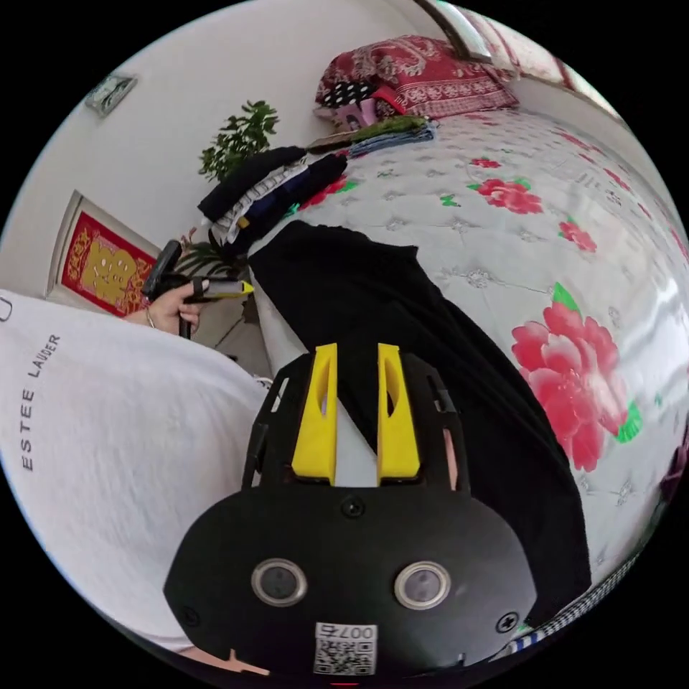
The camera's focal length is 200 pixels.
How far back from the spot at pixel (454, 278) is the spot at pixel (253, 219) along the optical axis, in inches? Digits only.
10.6
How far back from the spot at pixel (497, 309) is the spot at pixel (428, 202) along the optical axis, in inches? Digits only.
4.9
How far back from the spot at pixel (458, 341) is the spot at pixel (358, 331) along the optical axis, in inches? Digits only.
2.4
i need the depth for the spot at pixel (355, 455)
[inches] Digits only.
9.1
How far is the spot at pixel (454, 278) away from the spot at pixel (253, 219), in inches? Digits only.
23.9
